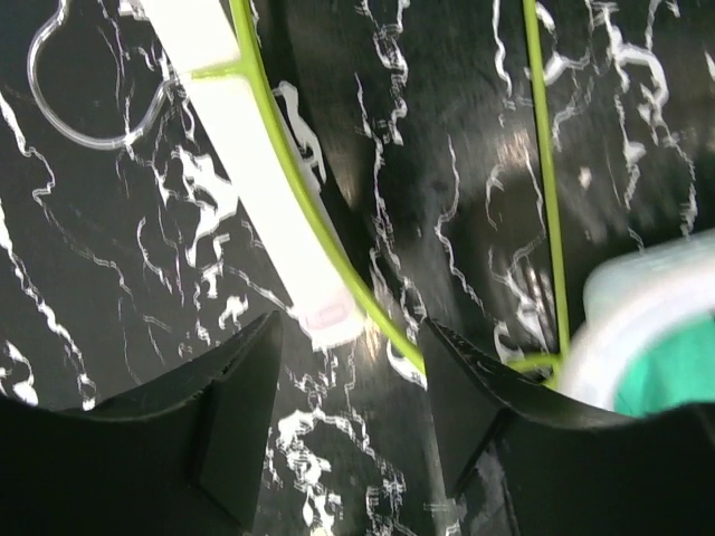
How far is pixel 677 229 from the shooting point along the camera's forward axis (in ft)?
0.626

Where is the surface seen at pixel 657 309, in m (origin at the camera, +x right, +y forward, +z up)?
(0.068, 0.098, -0.009)

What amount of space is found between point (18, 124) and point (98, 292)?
92mm

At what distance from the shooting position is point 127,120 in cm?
20.8

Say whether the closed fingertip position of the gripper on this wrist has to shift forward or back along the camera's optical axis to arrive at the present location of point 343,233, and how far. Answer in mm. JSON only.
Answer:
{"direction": "forward", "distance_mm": 63}

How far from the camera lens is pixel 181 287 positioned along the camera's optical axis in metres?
0.233

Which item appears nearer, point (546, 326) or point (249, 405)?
point (249, 405)

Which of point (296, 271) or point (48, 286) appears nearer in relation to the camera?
point (296, 271)

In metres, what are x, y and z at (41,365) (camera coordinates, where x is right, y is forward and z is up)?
(-0.194, 0.263, -0.057)

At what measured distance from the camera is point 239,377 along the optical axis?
95 mm

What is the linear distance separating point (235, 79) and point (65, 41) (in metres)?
0.094

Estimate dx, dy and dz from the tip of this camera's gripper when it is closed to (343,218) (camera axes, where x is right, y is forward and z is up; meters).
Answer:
(-0.006, 0.060, 0.045)

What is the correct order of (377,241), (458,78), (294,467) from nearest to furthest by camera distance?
1. (458,78)
2. (377,241)
3. (294,467)

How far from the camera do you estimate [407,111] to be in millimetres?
191

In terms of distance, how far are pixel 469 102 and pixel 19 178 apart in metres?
0.230

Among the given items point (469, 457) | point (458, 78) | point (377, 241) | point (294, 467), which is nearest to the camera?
point (469, 457)

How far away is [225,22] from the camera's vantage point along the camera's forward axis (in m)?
0.171

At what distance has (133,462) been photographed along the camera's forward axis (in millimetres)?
51

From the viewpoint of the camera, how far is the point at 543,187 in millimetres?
193

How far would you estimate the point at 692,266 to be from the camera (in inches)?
3.82

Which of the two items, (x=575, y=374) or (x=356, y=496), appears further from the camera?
(x=356, y=496)

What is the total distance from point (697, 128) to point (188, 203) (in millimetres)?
230

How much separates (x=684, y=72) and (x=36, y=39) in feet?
0.930

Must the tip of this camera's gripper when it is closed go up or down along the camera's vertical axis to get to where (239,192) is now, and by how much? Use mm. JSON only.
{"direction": "up", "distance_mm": 54}

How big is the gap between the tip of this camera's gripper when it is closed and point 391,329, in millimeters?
50

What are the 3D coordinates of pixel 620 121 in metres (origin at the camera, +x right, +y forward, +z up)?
(0.110, 0.181, 0.063)

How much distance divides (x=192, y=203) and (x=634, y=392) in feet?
0.698
